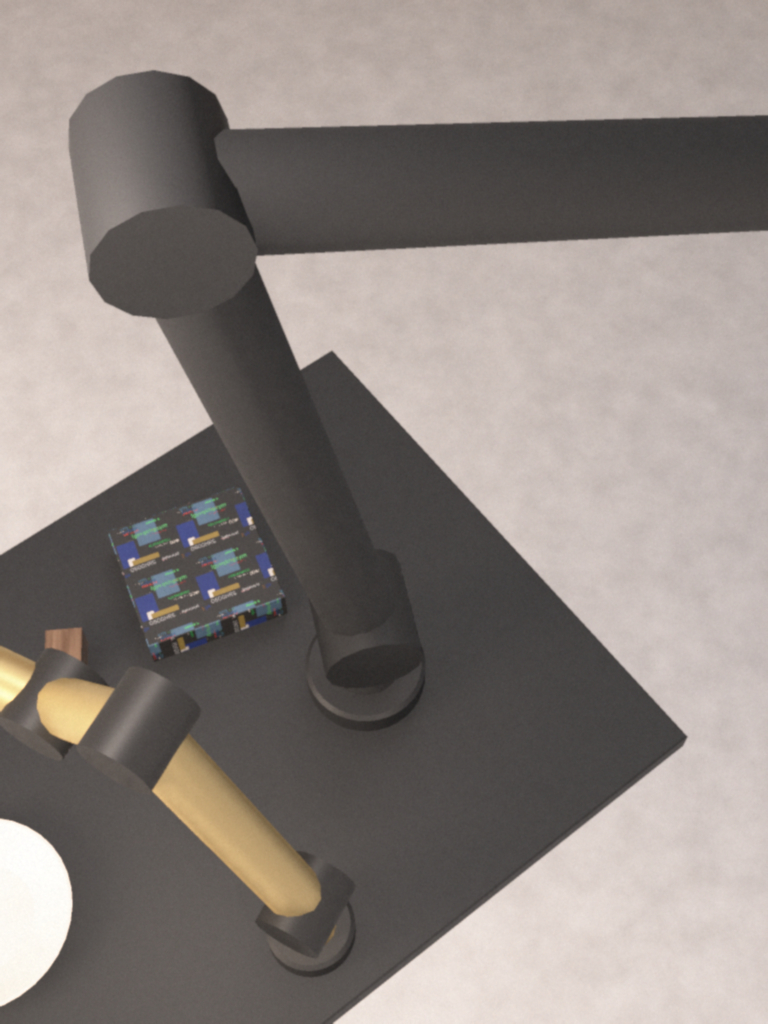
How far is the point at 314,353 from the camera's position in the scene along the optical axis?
259.3 cm

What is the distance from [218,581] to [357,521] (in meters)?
0.345

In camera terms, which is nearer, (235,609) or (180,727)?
(180,727)

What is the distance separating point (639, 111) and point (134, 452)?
1267 millimetres

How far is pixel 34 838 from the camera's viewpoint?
1.282 m

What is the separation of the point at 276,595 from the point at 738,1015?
1.087m

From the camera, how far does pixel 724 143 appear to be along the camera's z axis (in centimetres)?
80.3

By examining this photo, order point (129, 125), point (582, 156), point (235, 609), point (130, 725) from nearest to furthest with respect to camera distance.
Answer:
point (129, 125) < point (582, 156) < point (130, 725) < point (235, 609)

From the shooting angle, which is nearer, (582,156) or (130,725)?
(582,156)

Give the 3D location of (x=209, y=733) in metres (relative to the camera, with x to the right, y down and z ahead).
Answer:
(-0.168, 0.213, 1.355)

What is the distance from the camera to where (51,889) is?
126.8 centimetres

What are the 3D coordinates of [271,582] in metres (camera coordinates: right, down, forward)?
(-0.111, 0.070, 1.392)

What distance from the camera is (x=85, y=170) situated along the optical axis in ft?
2.398

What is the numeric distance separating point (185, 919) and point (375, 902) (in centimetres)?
17.2

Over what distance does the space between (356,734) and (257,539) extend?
0.723ft

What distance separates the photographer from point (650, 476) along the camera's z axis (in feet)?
8.070

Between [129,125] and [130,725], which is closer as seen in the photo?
[129,125]

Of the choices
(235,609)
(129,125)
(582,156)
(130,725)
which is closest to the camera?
(129,125)

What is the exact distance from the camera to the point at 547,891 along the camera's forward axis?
82.86 inches

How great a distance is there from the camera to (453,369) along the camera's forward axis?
2.574 meters

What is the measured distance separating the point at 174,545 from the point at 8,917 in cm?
38.4

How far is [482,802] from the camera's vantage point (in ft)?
4.332

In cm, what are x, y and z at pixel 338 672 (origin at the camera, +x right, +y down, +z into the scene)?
(-4.0, 14.1, 123.7)
